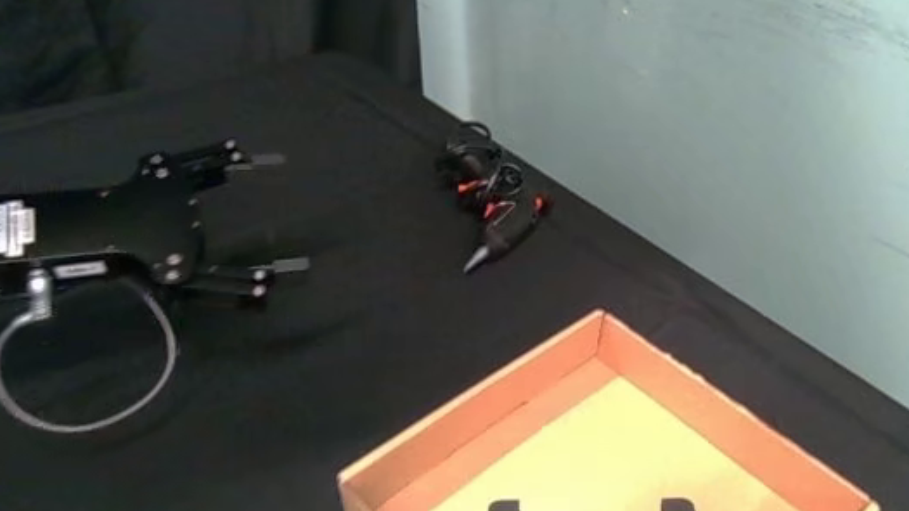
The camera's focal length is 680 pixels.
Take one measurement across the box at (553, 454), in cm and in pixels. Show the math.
Physical size ≈ 24.4 cm
Edges: (385, 444), (833, 472)
Size in the image = √((833 − 385)² + (472 − 444)²) = 449 px
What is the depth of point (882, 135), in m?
0.673
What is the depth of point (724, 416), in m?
0.412
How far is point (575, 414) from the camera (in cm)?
43.6
